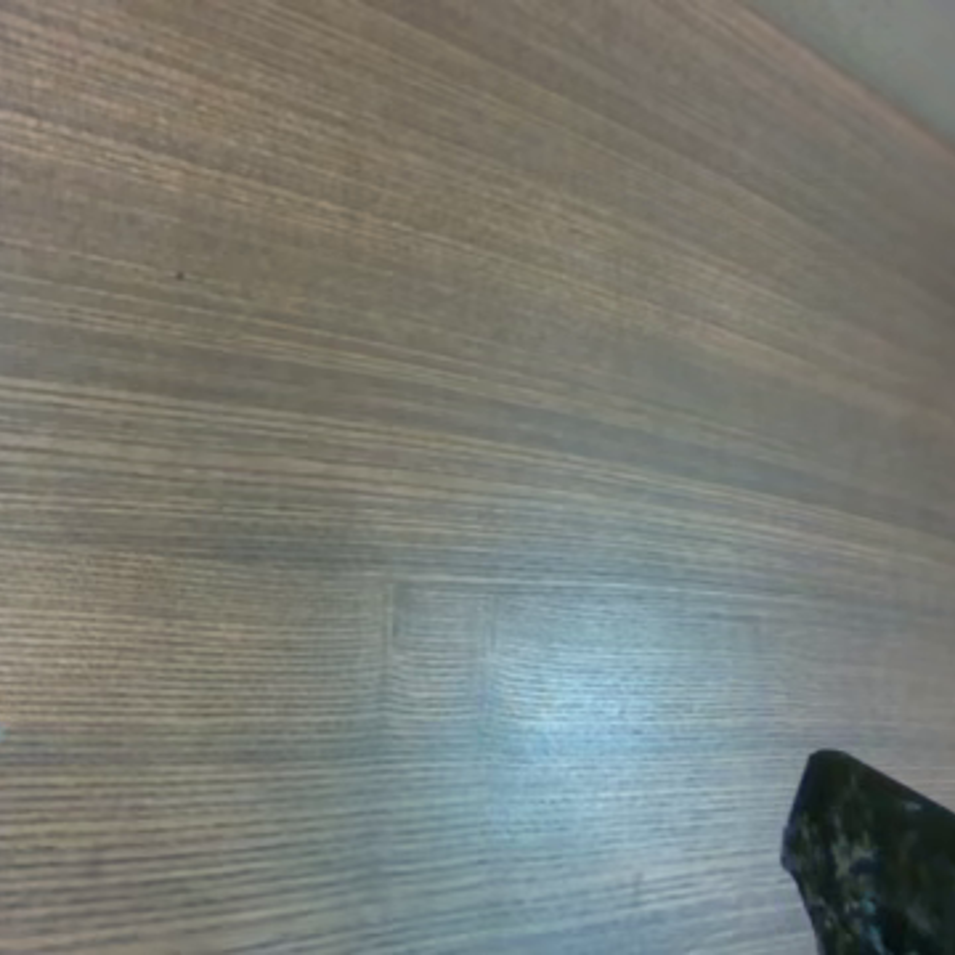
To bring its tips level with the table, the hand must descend 5.2 inches.
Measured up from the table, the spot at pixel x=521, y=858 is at 0.0 inches.
